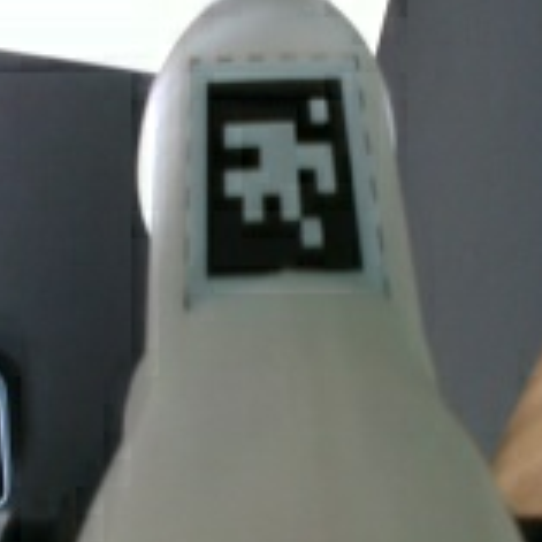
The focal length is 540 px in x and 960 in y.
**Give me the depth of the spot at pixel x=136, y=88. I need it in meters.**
0.246

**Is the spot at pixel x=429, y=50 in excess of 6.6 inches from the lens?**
yes

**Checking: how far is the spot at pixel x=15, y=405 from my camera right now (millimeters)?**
336

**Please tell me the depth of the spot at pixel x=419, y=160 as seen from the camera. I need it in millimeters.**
280

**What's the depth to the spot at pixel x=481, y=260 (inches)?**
12.5

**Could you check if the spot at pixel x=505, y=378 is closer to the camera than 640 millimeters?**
yes

